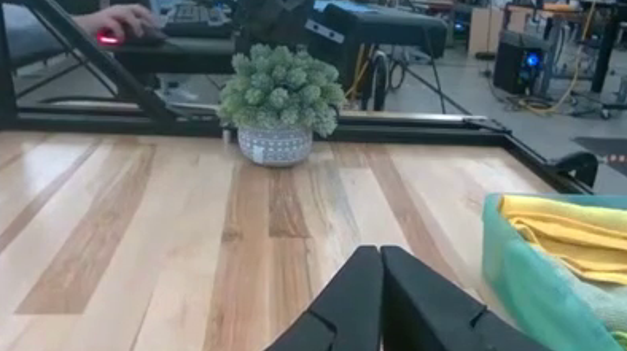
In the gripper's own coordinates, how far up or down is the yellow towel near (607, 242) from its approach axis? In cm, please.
13.4 down
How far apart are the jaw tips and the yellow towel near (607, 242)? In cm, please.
36.0
